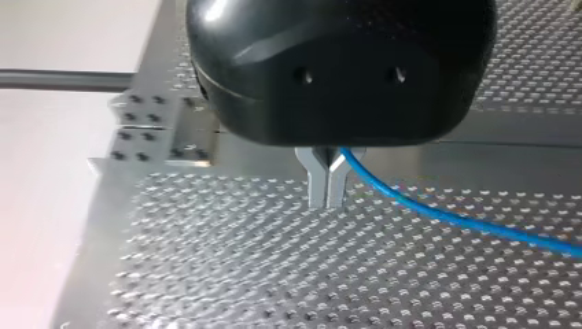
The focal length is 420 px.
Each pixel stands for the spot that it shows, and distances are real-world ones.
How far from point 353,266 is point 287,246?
72mm

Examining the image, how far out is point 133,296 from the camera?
42.1 centimetres

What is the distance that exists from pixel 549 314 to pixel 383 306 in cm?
15.8

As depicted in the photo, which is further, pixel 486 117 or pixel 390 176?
pixel 486 117

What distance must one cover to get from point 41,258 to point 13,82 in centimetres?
31.9

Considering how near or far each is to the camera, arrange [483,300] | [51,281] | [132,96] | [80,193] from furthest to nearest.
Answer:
[132,96] → [80,193] → [51,281] → [483,300]

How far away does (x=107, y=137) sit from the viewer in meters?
0.55

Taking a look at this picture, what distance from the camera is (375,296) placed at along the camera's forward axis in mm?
413

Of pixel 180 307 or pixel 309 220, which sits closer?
pixel 180 307

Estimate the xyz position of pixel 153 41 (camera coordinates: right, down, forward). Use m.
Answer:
(-0.208, -0.198, 0.611)

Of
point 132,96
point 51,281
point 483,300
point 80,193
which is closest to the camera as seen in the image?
point 483,300

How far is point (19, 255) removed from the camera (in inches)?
17.92

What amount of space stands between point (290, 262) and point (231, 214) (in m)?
0.09

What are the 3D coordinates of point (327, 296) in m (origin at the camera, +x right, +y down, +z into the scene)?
(0.031, 0.119, 0.415)

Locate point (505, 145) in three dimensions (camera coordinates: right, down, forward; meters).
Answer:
(0.251, -0.038, 0.501)

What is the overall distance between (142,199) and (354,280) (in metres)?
0.26

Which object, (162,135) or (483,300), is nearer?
(483,300)

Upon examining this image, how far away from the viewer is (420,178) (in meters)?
0.48

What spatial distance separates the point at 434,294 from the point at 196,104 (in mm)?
362

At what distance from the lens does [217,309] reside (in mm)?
412

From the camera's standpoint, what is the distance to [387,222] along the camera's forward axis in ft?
1.49

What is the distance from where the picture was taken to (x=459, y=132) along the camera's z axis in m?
0.51

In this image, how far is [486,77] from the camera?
0.56m
